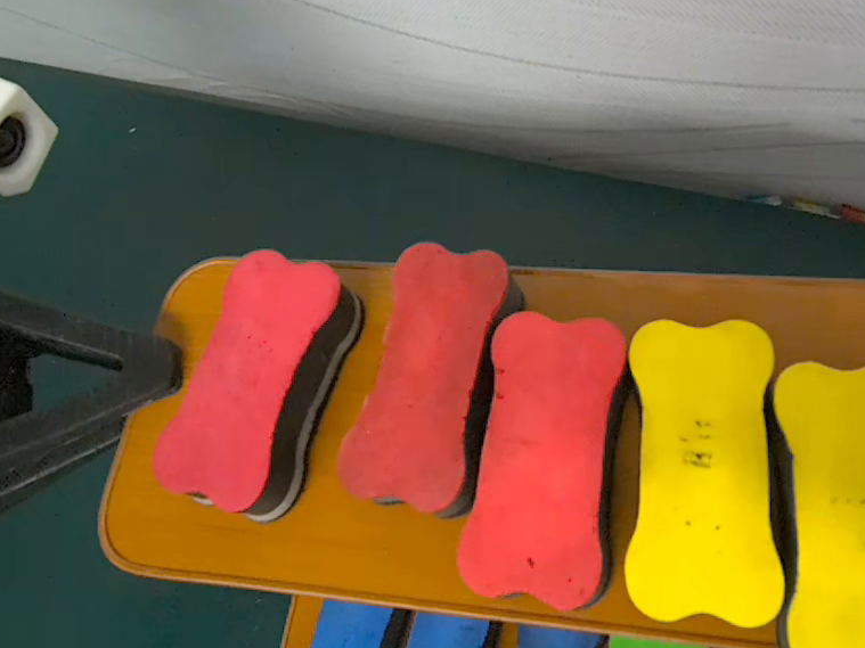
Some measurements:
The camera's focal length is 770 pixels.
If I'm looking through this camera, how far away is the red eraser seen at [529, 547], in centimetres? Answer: It's roughly 19.0 centimetres from the lens.
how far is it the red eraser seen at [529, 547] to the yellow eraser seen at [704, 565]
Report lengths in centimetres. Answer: Roughly 4.2 centimetres in a straight line.
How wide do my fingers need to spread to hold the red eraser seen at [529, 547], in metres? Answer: Something like 0.032 metres.
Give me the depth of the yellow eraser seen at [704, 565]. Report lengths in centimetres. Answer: I'd say 17.8 centimetres.
